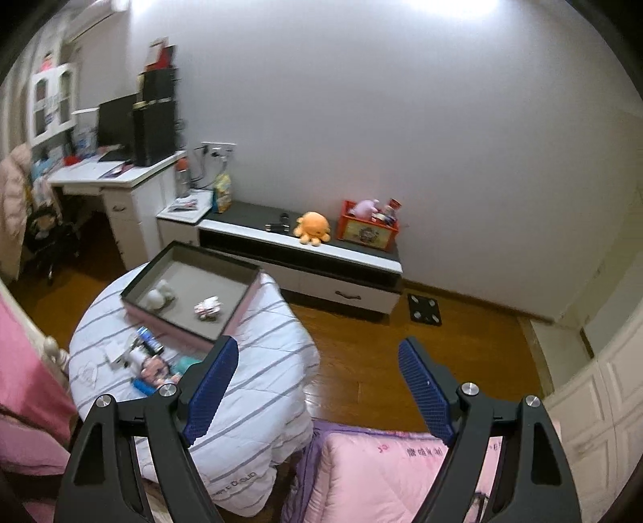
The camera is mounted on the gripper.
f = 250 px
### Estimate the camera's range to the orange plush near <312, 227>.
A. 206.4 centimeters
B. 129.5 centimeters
B

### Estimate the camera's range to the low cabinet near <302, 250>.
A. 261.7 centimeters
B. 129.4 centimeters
B

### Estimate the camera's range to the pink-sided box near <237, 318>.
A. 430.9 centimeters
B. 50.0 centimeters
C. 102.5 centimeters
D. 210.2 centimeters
B

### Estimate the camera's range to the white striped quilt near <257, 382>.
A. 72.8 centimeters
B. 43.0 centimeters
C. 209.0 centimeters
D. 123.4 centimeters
B

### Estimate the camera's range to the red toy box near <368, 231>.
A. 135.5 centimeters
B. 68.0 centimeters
A

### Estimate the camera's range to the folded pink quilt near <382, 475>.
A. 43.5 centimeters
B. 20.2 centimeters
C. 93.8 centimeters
A

